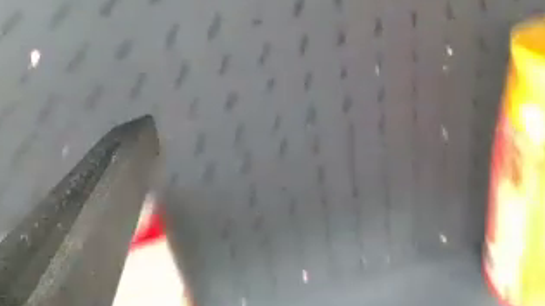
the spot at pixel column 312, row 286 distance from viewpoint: 17.6in.
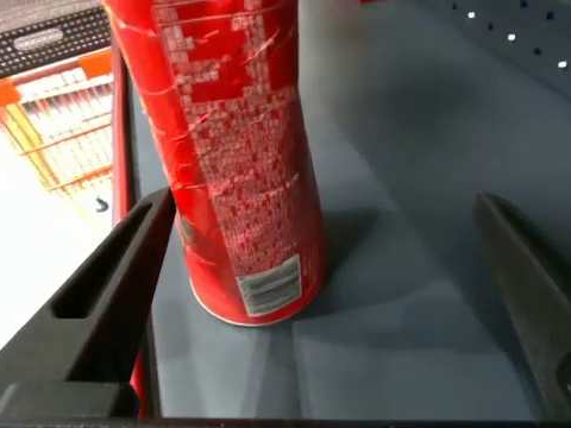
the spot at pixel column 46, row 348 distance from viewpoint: 2.7in.
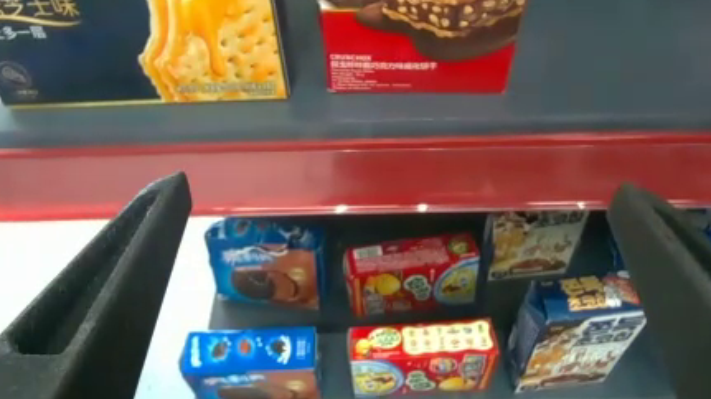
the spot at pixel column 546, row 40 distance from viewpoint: 12.6in.
